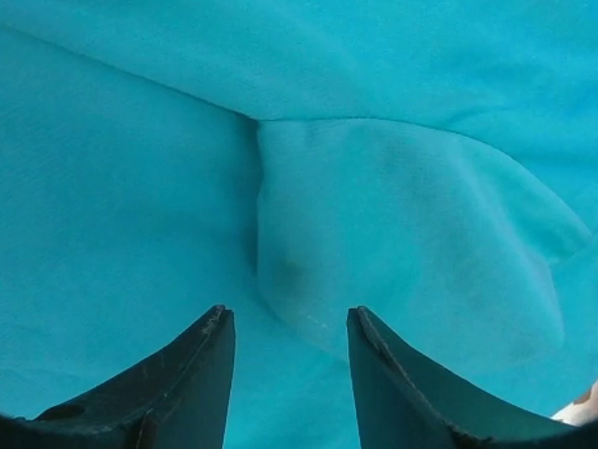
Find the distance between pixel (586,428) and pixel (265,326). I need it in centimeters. 17.1 cm
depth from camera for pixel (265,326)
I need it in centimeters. 20.1 cm
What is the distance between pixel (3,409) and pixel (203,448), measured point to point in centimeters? 11.5 cm
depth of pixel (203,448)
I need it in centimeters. 10.0 cm
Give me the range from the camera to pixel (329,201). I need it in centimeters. 17.8 cm
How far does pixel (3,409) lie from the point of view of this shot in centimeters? 17.4 cm
